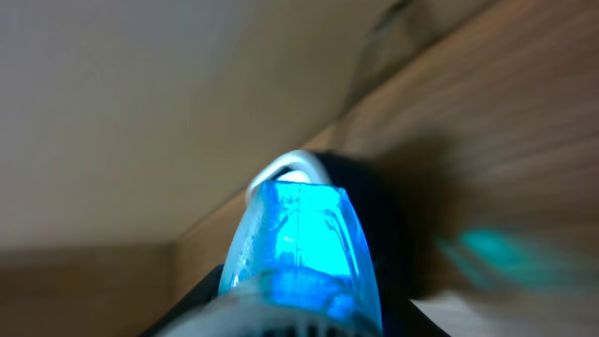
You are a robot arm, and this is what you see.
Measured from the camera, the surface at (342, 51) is 23.0 centimeters away.
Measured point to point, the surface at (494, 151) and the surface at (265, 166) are 29.0 centimeters apart.
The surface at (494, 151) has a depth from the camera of 18.2 centimeters.
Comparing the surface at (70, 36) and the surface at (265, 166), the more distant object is the surface at (265, 166).
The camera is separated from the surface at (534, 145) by 16.5 centimeters.
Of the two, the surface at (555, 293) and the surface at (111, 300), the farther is the surface at (111, 300).
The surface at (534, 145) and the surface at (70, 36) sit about 27.9 centimeters from each other.
